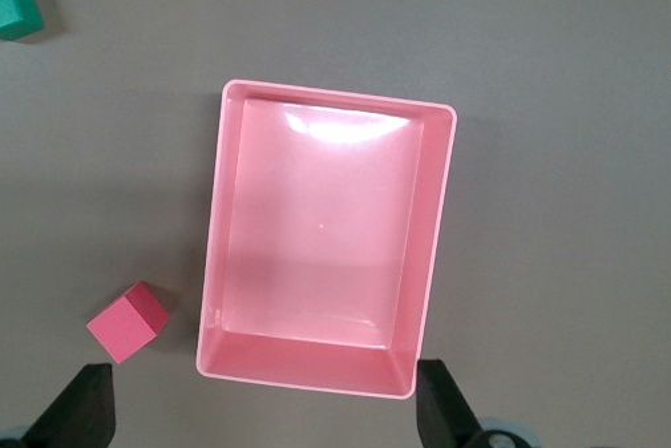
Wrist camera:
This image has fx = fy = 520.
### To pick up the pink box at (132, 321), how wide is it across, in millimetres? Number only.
80

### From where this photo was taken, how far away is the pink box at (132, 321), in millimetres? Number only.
593

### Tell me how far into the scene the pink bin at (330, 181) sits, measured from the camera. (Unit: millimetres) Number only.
629

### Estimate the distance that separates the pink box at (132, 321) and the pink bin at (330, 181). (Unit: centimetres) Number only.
28.4

